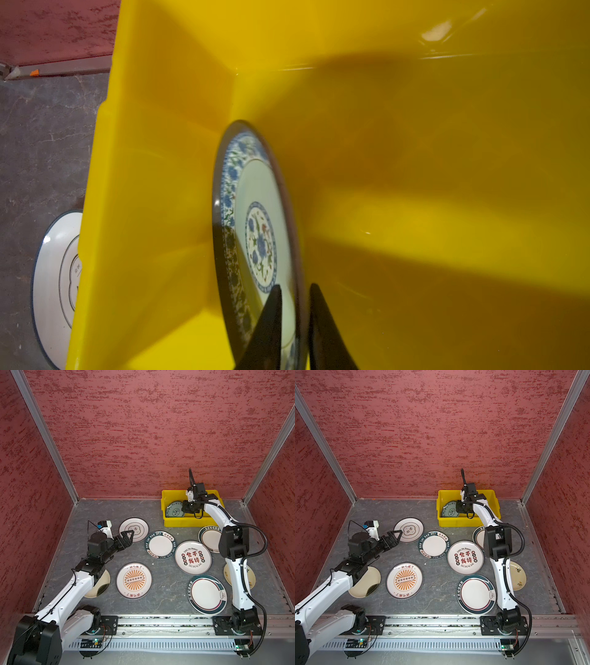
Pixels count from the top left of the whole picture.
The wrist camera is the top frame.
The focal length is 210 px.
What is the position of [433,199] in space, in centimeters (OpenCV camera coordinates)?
(9.6, 1.1, 14.0)

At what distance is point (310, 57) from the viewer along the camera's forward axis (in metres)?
0.163

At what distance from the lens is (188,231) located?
173 mm

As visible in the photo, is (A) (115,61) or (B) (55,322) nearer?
(A) (115,61)

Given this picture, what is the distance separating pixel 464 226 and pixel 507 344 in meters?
0.067

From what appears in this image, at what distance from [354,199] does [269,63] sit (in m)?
0.127

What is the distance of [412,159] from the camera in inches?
5.72

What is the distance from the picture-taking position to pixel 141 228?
138 mm

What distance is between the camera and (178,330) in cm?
16.8

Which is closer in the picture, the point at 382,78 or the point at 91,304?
the point at 91,304

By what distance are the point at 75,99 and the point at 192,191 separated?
31.1cm

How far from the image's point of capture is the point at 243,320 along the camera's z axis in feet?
0.481

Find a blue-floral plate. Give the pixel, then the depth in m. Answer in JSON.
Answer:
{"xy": [259, 237], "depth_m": 0.134}

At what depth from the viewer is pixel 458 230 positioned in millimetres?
135

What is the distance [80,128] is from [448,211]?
0.457m

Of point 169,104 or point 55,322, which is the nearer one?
point 169,104

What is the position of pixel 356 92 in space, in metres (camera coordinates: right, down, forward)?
(0.050, -0.064, 0.160)

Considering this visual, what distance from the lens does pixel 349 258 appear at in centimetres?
15.4
